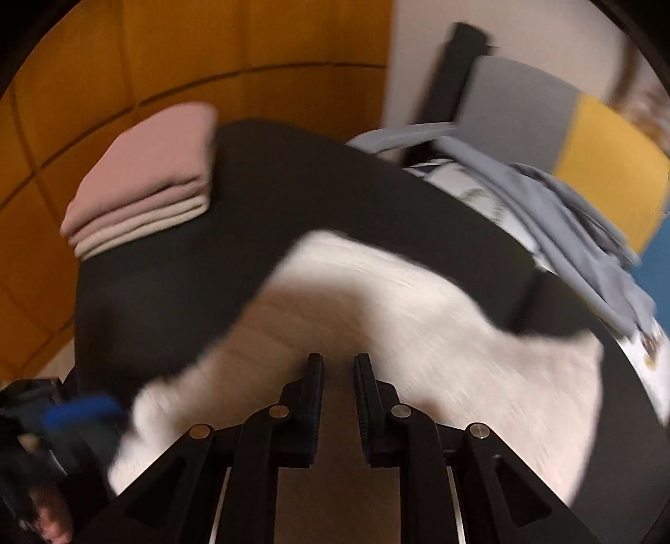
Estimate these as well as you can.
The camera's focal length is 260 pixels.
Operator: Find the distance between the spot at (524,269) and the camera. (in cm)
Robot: around 26 centimetres
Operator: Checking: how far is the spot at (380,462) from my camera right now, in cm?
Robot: around 7 centimetres
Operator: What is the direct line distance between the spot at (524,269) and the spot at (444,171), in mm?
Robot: around 419 millimetres
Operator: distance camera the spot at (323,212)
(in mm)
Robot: around 301 millimetres
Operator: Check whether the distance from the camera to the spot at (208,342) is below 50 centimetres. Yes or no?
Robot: yes
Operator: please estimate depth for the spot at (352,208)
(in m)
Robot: around 0.31 metres
